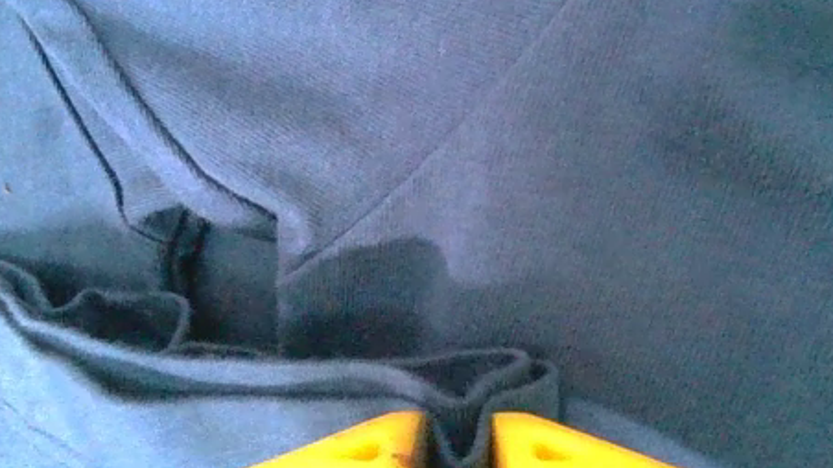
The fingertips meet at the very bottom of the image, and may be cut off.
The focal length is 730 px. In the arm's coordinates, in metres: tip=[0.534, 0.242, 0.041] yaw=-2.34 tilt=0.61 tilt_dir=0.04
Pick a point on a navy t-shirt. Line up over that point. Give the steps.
Navy t-shirt: pixel (511, 2)
Where the gripper would land: (460, 449)
Error right in the image ≈ 0.004 m
Error up in the image ≈ 0.059 m
Image right, in the arm's axes = (cos(yaw), sin(yaw)) = (cos(-2.34), sin(-2.34)) = (-0.696, -0.718)
Image up, in the arm's axes = (-sin(yaw), cos(yaw)) = (0.718, -0.696)
Move = error right · image right + error up · image up = 0.004 · (-0.696, -0.718) + 0.059 · (0.718, -0.696) = (0.040, -0.044) m
New position = tip + move = (0.534, 0.242) + (0.040, -0.044) = (0.574, 0.198) m
Length of the move = √(0.040² + (-0.044)²) = 0.059 m
Lined up before the move (within 0.02 m)? 0.059 ≥ 0.02, so no
